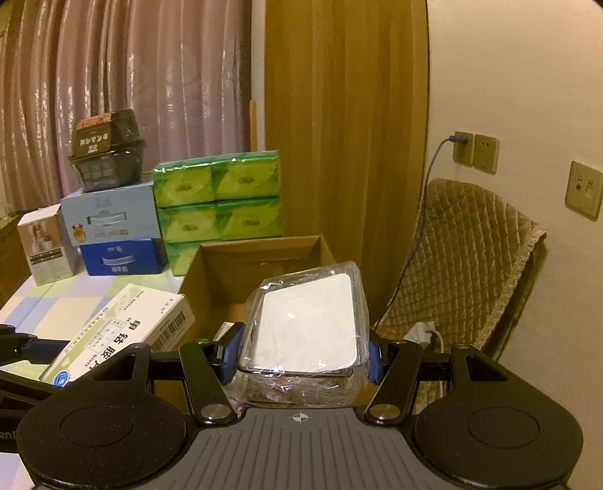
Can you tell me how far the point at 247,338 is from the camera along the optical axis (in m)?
0.117

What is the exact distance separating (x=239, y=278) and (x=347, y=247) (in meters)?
0.493

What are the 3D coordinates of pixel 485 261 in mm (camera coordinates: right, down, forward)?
(410, 33, 547)

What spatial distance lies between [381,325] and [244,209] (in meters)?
0.640

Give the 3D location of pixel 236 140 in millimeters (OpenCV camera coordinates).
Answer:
(-344, -556, 1433)

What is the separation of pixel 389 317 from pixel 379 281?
5.47 inches

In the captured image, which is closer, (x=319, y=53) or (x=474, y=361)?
(x=474, y=361)

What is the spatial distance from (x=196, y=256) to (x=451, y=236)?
603mm

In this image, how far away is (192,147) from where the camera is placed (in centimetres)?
142.3

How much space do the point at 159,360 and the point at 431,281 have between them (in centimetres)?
78.1

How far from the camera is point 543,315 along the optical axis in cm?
43.9

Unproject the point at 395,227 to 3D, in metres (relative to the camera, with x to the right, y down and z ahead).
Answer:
(0.313, -0.060, 0.928)

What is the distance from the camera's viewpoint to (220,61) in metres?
1.258

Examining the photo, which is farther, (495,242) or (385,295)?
(385,295)

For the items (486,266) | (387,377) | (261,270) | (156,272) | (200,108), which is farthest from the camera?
(200,108)

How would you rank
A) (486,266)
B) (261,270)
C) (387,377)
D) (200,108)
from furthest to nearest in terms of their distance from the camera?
(200,108)
(486,266)
(261,270)
(387,377)

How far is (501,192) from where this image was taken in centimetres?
55.6

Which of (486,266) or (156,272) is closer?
(486,266)

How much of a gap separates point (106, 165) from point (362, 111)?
0.674 m

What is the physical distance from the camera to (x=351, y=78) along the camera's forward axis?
702 mm

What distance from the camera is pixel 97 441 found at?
3.6 cm

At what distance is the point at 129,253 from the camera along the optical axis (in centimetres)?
58.8

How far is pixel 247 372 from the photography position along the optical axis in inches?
4.03
